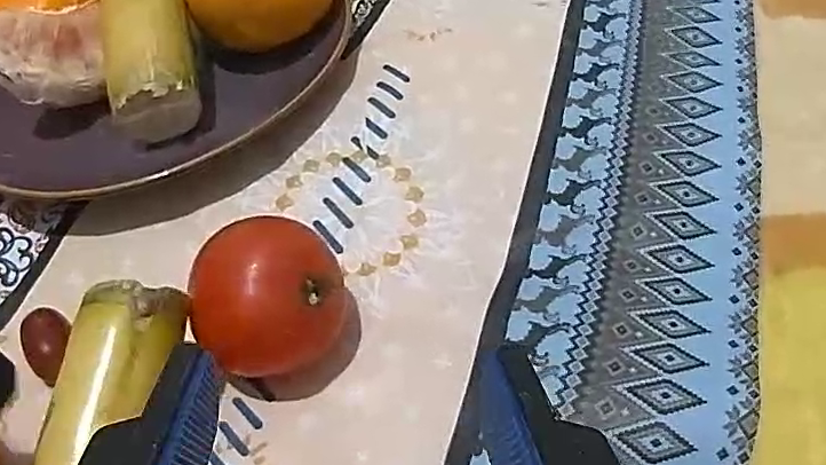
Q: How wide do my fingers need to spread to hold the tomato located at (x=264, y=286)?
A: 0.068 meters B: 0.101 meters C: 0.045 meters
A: C
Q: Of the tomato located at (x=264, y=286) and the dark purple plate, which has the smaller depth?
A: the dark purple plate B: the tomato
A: B
